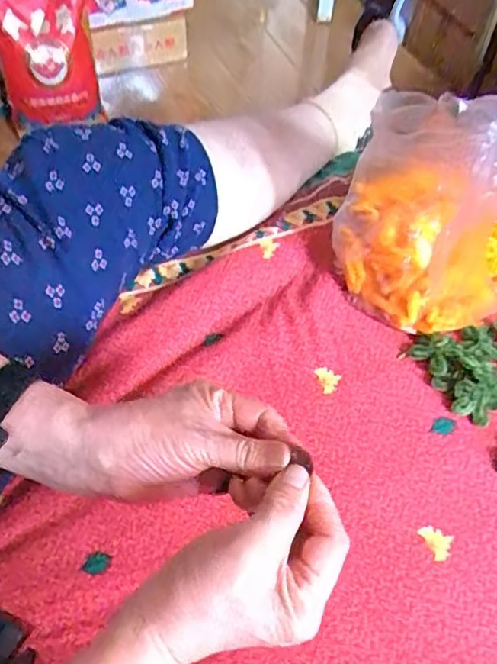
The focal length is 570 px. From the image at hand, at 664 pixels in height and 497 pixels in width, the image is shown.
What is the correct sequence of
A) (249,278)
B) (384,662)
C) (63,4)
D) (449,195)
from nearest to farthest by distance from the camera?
(384,662)
(449,195)
(249,278)
(63,4)

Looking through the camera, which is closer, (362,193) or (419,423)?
(419,423)

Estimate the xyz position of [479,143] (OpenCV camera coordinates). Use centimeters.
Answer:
(15.8, -12.7, 41.1)

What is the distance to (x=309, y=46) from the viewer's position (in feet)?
7.175

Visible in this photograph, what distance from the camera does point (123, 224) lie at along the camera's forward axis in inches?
20.14

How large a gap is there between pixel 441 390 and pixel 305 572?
11.18 inches

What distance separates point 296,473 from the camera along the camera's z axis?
30.1 cm

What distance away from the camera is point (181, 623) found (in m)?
0.257

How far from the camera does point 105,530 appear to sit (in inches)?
17.16

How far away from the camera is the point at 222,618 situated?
257 mm

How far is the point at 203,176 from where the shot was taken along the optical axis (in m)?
0.569

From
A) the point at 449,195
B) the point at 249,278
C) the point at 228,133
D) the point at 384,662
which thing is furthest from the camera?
the point at 228,133

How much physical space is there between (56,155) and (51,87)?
116.8 centimetres

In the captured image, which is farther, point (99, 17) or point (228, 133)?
point (99, 17)

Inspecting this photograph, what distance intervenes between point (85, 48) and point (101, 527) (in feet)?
4.491

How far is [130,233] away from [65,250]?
0.069 meters

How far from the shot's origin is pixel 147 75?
2.136 meters

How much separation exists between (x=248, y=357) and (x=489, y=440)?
0.219 metres

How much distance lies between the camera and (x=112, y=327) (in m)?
0.538

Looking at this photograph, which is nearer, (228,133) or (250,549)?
(250,549)

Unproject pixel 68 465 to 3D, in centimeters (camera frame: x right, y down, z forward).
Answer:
(-10.4, 7.8, 32.1)

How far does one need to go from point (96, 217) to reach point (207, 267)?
137 mm

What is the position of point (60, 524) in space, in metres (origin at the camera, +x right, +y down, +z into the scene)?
(-0.150, 0.153, 0.438)
